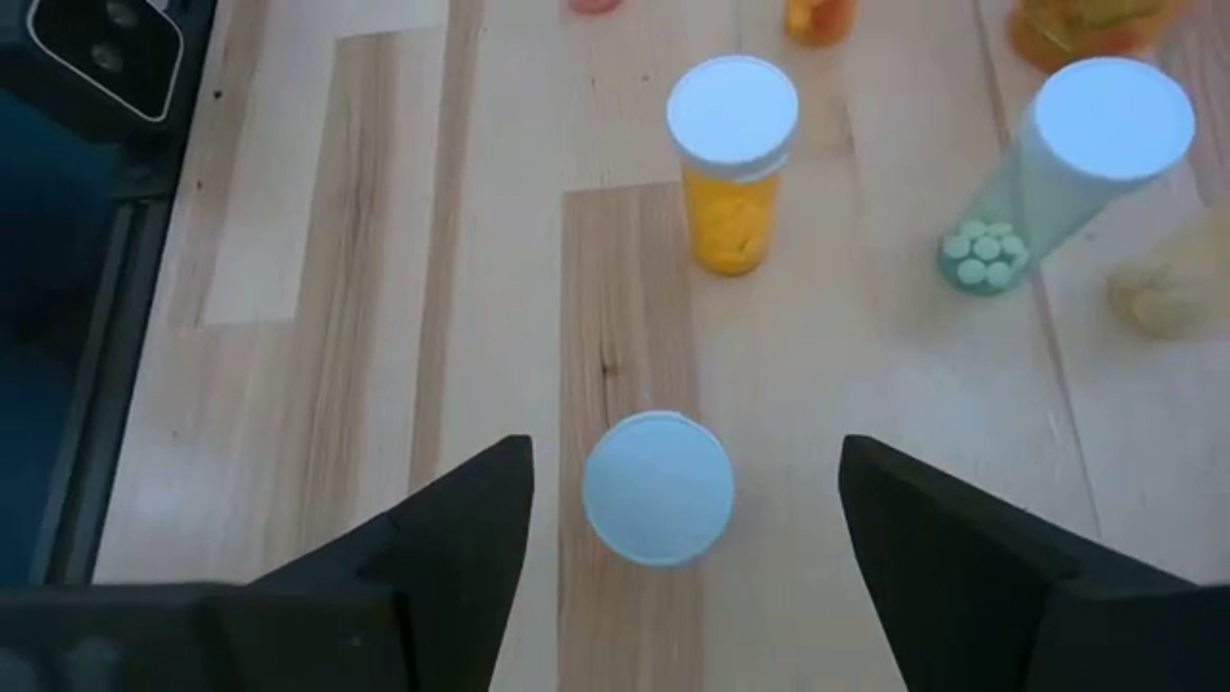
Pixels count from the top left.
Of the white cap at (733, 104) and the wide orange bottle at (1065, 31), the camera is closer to the white cap.
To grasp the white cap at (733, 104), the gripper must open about 2.6 centimeters.
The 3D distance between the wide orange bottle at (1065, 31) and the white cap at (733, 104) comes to 12.0 centimeters.
